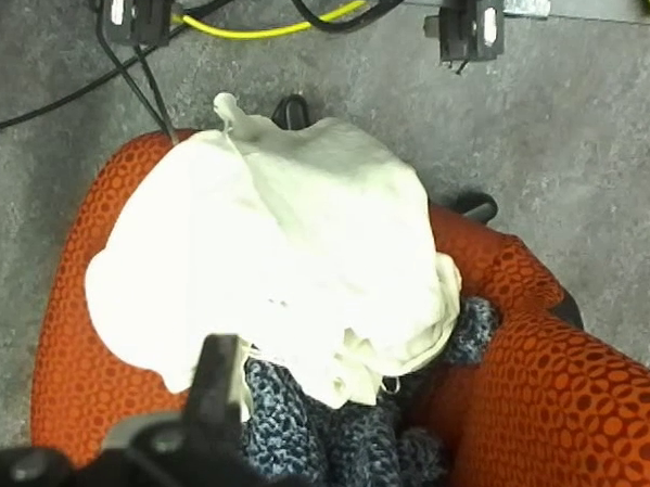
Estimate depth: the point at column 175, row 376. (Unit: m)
I'd say 0.860 m.
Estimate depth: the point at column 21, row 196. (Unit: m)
I'd say 1.356 m.
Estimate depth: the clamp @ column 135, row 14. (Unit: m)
I'd say 0.493 m.
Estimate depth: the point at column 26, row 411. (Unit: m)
I'd say 1.453 m.
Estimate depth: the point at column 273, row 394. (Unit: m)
I'd say 0.805 m.
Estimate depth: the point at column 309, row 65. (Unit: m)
I'd say 1.297 m.
